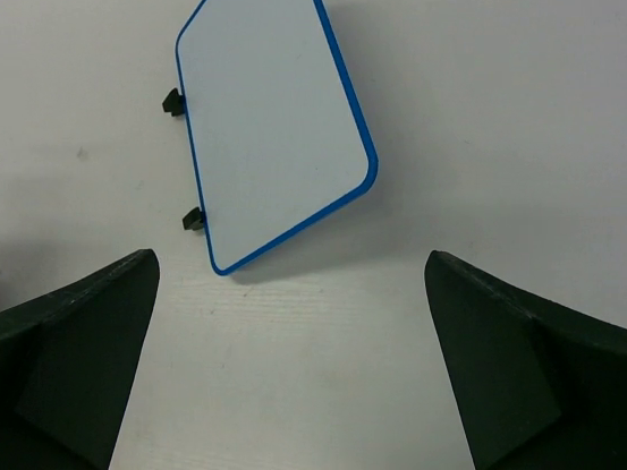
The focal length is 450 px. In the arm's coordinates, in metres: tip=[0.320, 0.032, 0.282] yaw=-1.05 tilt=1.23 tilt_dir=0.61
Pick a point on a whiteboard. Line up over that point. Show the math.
Whiteboard: pixel (282, 146)
Going straight down, the gripper lands at: (354, 321)
Error right in the image ~ -0.043 m
Error up in the image ~ 0.130 m
Image right, in the arm's axes = (cos(yaw), sin(yaw)) = (cos(-1.05), sin(-1.05)) = (0.498, -0.867)
Image up, in the arm's axes = (-sin(yaw), cos(yaw)) = (0.867, 0.498)
Move = error right * image right + error up * image up = -0.043 * (0.498, -0.867) + 0.130 * (0.867, 0.498) = (0.091, 0.102) m
Goal = tip + move = (0.320, 0.032) + (0.091, 0.102) = (0.411, 0.134) m
Distance to move = sqrt(0.091**2 + 0.102**2) = 0.137 m
Lined up to begin with (within 0.02 m)? 0.137 >= 0.02, so no
